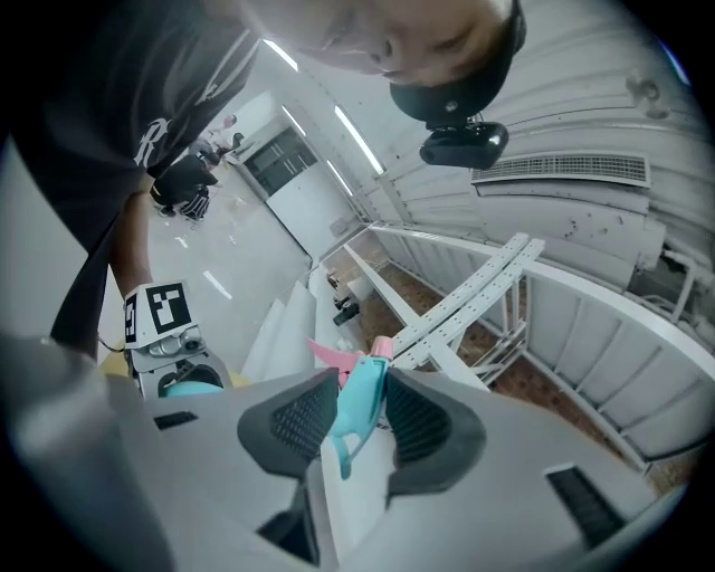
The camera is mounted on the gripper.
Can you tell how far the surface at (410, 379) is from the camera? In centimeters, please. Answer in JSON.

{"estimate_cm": 9.2}

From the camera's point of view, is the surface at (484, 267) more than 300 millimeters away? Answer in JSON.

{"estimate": true}

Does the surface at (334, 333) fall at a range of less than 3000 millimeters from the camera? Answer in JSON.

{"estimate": true}

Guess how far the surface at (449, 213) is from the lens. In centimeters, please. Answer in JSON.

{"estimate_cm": 222.9}

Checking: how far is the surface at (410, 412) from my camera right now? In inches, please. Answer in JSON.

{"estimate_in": 3.2}

